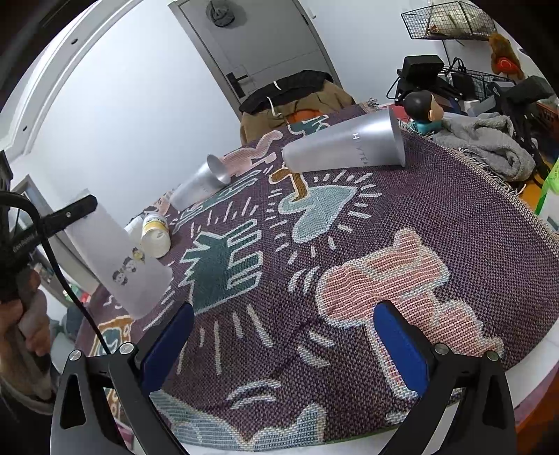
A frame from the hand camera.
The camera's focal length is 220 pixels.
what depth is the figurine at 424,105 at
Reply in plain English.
Estimated at 23.1 centimeters.

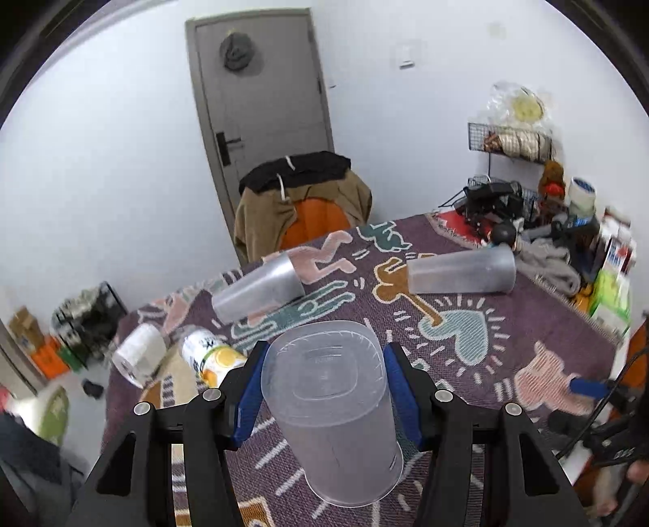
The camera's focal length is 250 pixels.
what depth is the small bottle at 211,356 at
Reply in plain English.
Estimated at 27.3 centimeters.

